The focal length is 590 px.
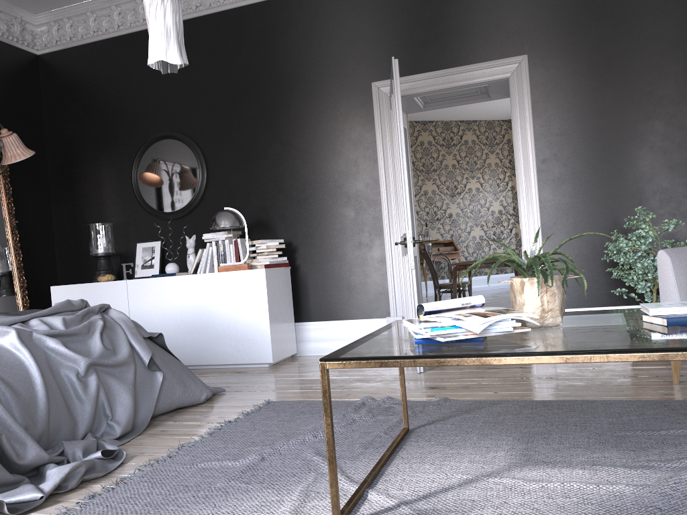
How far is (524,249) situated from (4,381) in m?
4.03

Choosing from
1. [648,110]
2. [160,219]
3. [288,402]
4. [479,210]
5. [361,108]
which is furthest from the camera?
[479,210]

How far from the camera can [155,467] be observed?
2.73m

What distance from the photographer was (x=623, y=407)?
3083mm

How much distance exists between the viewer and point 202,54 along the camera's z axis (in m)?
6.11

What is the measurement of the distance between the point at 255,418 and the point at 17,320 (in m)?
1.45

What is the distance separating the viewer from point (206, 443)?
10.0ft

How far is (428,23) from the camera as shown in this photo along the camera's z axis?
538cm

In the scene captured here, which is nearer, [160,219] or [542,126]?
[542,126]

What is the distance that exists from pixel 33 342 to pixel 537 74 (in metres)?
4.35

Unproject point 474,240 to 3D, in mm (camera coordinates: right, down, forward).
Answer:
(2998, -663, 13596)

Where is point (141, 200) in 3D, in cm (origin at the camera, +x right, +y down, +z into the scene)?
(-216, -74, 634)

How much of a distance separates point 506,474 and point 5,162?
523cm

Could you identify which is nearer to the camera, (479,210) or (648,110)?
(648,110)

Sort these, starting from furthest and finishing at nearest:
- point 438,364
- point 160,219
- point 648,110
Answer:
point 160,219 → point 648,110 → point 438,364

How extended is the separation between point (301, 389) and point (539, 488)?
92.0 inches

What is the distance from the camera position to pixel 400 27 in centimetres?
546

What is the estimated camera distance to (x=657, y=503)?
192cm

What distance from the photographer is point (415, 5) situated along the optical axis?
541 centimetres

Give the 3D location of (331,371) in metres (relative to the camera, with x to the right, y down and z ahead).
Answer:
(-0.10, 0.83, 4.87)

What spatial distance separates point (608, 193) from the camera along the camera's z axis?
4957mm

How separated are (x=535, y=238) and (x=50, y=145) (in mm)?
6140

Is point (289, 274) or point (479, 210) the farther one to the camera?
point (479, 210)
